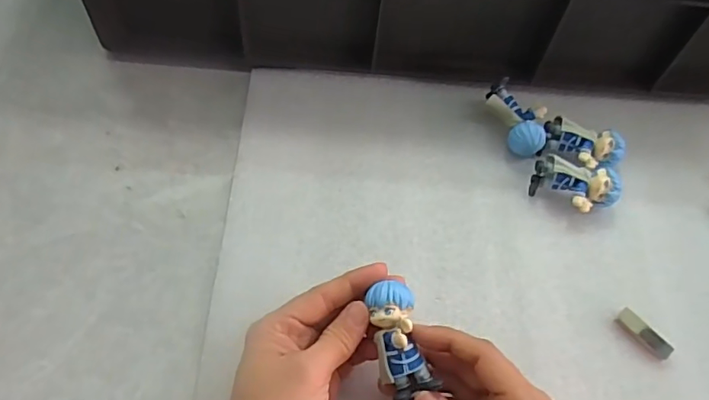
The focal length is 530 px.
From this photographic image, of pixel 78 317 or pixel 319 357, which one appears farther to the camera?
pixel 78 317

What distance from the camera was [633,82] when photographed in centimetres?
46.1

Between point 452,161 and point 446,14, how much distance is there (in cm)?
11.7

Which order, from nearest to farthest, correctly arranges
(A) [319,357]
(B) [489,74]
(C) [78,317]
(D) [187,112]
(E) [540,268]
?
(A) [319,357] → (C) [78,317] → (E) [540,268] → (D) [187,112] → (B) [489,74]

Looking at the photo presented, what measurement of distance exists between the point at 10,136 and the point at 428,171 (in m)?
0.32

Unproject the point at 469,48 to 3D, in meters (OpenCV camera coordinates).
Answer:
(0.098, -0.129, 0.453)

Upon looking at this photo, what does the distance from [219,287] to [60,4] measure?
31.5 centimetres

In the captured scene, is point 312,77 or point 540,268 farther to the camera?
point 312,77

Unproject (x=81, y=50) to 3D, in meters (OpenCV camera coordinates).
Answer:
(-0.230, -0.125, 0.449)

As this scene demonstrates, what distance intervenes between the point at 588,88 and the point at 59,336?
17.92 inches

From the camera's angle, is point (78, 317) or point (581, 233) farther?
point (581, 233)

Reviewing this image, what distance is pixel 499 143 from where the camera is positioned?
1.411 ft

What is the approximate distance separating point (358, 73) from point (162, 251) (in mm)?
213

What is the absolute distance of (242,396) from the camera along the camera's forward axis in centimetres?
26.3

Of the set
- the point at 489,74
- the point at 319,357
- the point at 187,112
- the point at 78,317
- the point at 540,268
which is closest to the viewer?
the point at 319,357

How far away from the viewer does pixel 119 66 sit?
443 millimetres

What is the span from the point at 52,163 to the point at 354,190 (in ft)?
0.72

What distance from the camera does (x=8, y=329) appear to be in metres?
0.32

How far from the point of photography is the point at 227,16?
0.41 metres

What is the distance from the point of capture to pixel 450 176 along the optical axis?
1.346 feet

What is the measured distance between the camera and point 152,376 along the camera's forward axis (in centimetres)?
31.9

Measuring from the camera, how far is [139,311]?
1.112ft

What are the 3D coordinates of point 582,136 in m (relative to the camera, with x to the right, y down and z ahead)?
(0.174, -0.049, 0.407)
